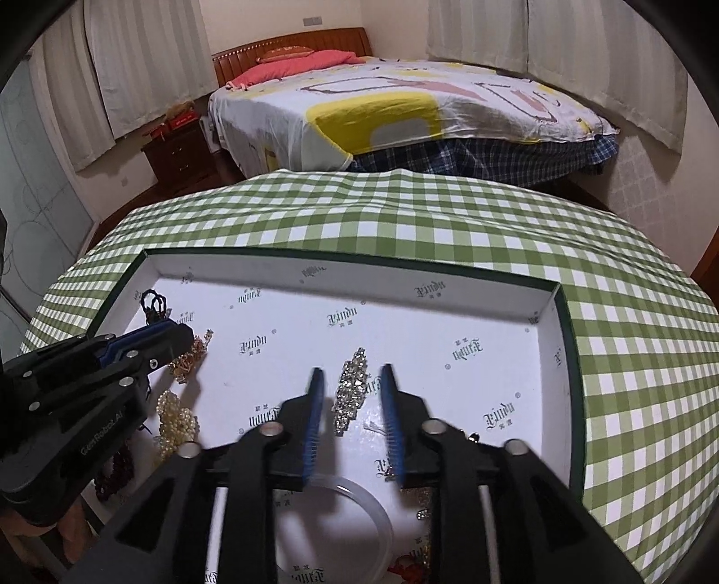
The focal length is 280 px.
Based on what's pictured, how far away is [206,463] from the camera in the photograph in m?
0.06

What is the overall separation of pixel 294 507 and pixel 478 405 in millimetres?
106

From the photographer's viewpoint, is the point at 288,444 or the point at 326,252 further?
the point at 326,252

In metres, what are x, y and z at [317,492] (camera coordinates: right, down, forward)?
(-0.016, 0.088, 0.110)

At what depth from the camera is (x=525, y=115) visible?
1.452ft

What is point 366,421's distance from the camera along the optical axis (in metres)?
0.13

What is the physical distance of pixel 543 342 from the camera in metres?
0.13

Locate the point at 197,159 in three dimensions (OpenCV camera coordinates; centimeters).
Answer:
(-109.6, -106.9, 155.0)

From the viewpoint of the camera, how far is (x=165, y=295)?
0.21 metres

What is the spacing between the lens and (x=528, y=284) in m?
0.13

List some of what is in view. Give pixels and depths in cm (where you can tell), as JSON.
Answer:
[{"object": "clear bangle", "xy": [354, 507]}, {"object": "rhinestone clip", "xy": [353, 391], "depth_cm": 14.1}, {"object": "box floor", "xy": [447, 318], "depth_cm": 15.9}]

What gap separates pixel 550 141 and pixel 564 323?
73.0 centimetres

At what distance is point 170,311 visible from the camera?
0.19 metres

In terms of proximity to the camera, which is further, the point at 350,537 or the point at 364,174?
the point at 364,174

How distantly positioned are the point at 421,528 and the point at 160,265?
0.925 feet

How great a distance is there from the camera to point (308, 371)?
0.15 metres

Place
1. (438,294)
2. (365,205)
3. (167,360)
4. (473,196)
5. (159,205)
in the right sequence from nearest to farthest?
1. (167,360)
2. (438,294)
3. (365,205)
4. (473,196)
5. (159,205)

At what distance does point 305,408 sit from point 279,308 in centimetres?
10.0
